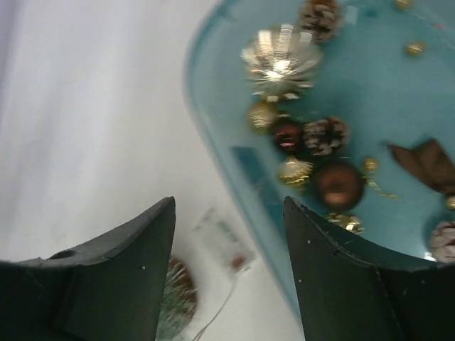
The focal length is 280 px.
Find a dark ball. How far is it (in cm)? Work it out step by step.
Position in the image: (338, 182)
Endpoints: (320, 167), (357, 203)
Apparent size = √((357 - 320)² + (203 - 167)²) = 52 px
True size ≈ 4.5 cm
Distance = focal length × true size / apparent size = 280 × 4.5 / 52 = 24.2 cm
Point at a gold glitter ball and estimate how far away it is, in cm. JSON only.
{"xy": [416, 49], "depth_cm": 25.1}
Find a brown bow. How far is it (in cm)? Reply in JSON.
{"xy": [427, 161], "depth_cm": 23.2}
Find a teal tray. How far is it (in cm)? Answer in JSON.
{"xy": [394, 97], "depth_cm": 25.9}
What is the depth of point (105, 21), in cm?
48.2
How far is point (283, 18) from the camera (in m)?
0.28
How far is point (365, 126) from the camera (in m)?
0.27
